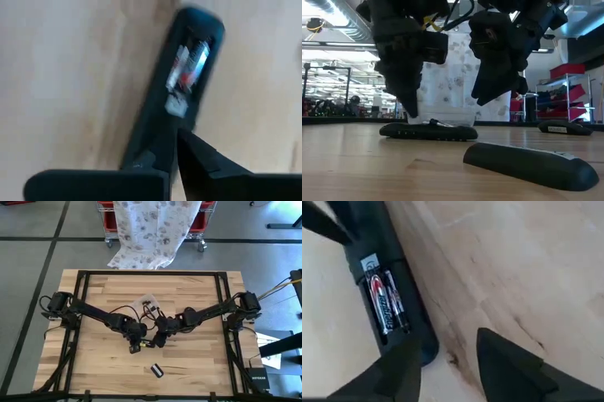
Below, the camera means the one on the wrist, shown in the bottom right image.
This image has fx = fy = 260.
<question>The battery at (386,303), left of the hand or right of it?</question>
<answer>left</answer>
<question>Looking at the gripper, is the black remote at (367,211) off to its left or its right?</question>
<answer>left</answer>
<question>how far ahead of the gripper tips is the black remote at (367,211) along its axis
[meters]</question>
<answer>roughly 0.095 m</answer>
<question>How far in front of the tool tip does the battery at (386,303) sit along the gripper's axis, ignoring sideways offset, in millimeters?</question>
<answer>roughly 59 mm</answer>
